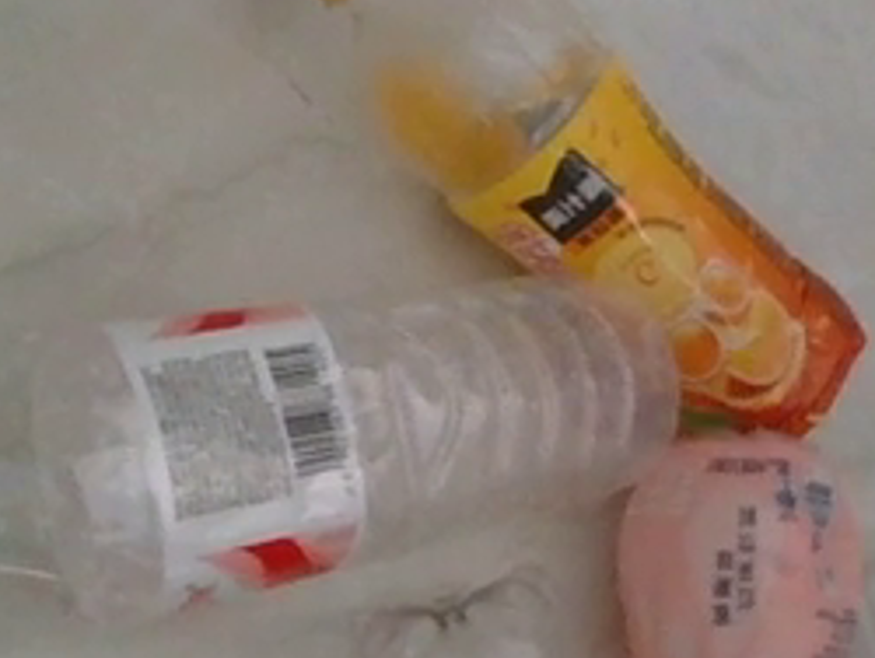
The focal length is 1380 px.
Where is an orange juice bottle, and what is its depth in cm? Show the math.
Pixel: (498, 96)
Edge pixels: (491, 237), (643, 98)
Apparent span = √((643 - 491)² + (237 - 98)²) = 206 px
True span ≈ 5.6 cm
Distance = focal length × true span / apparent span = 1380 × 5.6 / 206 = 37.5 cm
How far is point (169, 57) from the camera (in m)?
0.36
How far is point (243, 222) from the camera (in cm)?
36.6
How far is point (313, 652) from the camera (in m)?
0.35
